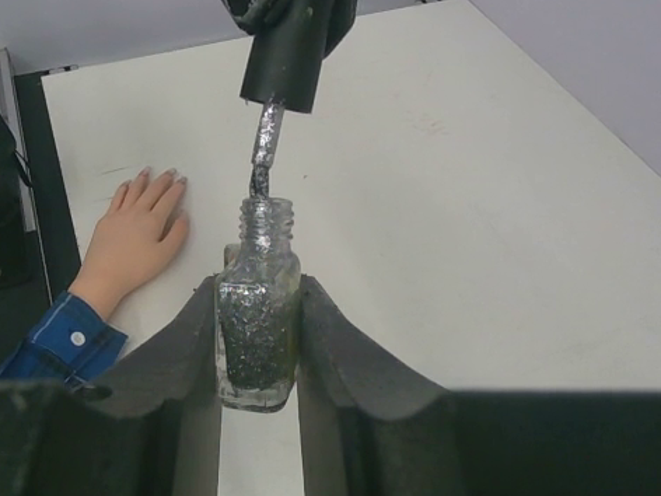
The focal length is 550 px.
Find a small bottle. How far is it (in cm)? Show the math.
Location: (256, 289)
Opposite edges: (258, 198), (258, 411)
Size in pixels = 411 - 198 = 213 px
Real size ~ 4.6 cm
Depth = focal length * real size / size in pixels = 550 * 4.6 / 213 = 11.9 cm
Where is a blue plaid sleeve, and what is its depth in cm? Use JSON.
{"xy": [70, 346], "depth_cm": 45.0}
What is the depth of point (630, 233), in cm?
62.7
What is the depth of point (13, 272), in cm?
54.0
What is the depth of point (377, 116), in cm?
72.6
